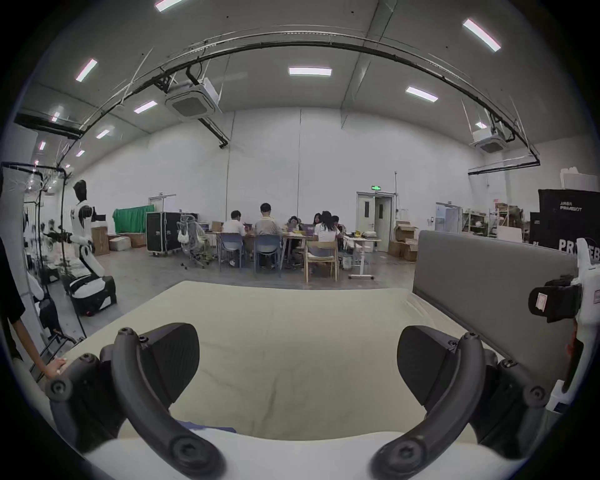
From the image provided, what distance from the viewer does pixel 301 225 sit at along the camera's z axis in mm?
4290

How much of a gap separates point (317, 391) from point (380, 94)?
22.819 feet

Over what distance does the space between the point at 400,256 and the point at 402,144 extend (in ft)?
14.374

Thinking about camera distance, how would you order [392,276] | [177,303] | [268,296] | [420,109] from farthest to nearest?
[420,109]
[392,276]
[268,296]
[177,303]

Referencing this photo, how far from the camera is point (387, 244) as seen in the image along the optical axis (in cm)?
636.5

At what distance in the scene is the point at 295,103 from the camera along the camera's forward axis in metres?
5.275

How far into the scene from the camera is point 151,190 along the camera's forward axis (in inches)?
229.00

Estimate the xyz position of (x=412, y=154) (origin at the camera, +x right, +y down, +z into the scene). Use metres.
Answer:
(4.458, -3.453, 5.657)

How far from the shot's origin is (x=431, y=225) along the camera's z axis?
19.794 ft

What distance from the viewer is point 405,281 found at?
9.713ft

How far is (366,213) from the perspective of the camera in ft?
19.842

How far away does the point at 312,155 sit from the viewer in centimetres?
571.8

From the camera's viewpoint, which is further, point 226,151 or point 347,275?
point 226,151

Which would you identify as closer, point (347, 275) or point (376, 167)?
point (347, 275)

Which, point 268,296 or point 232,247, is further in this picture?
point 232,247

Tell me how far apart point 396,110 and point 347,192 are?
388.1cm

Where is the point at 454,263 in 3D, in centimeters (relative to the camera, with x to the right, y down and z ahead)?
(93.6, 13.7, 80.9)

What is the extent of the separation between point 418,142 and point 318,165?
14.749 ft

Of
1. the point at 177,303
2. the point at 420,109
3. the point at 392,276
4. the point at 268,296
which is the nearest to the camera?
the point at 177,303

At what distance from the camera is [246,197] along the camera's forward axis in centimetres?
589.0

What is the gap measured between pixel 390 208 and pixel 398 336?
6335 mm

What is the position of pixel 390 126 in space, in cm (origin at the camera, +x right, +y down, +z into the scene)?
(355.7, -455.3, 551.1)

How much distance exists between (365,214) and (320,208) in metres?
1.667
